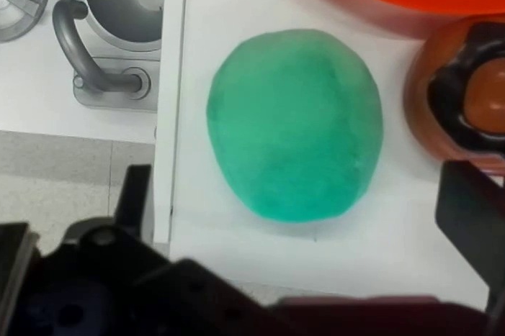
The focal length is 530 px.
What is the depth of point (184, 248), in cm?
23.6
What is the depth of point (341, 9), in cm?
21.7
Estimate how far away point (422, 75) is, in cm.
19.5
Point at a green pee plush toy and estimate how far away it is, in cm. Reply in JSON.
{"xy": [295, 117], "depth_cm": 17.0}
